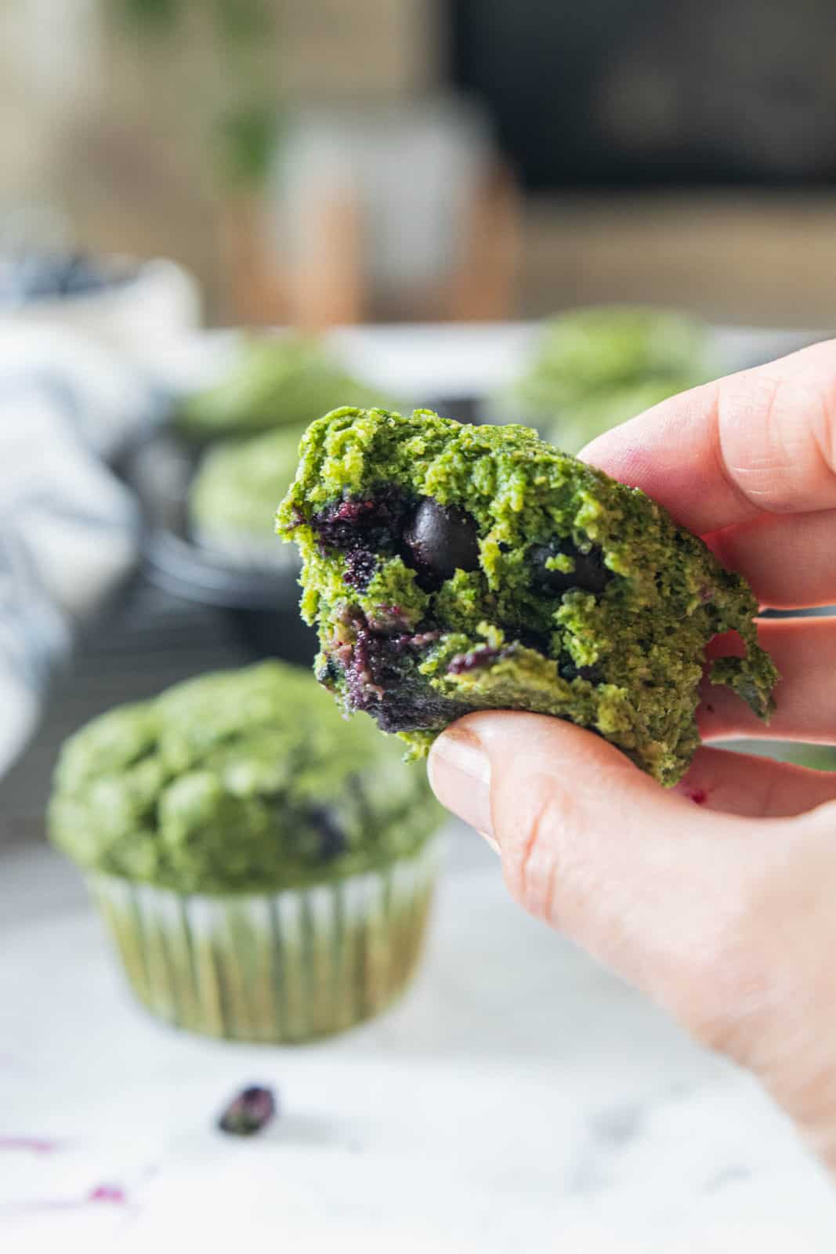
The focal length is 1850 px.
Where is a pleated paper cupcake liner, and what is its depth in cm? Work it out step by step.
Position in the image: (273, 950)
Edge pixels: (123, 962), (421, 940)
Size in the image = √((421 - 123)² + (962 - 940)²) = 299 px
True size ≈ 5.4 cm
Depth = focal length · true size / size in the image = 1850 · 5.4 / 299 = 33.4 cm
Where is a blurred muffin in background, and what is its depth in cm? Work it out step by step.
Position in the image: (252, 854)
Edge pixels: (102, 715), (399, 990)
Size in the image = √((399 - 102)² + (990 - 715)²) = 405 px
True size ≈ 7.2 cm
Depth = focal length · true size / size in the image = 1850 · 7.2 / 405 = 32.9 cm
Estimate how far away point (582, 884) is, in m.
0.22
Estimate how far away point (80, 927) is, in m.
0.37
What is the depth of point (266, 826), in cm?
32.1
